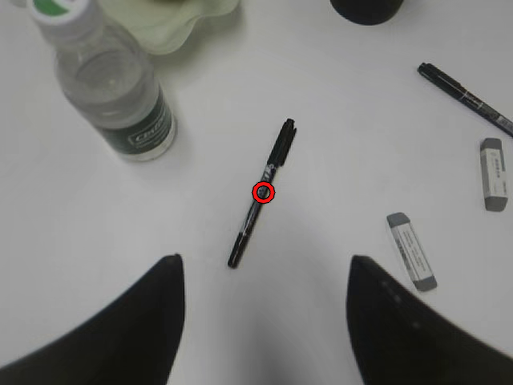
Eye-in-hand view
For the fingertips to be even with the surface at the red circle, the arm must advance 21.4cm.
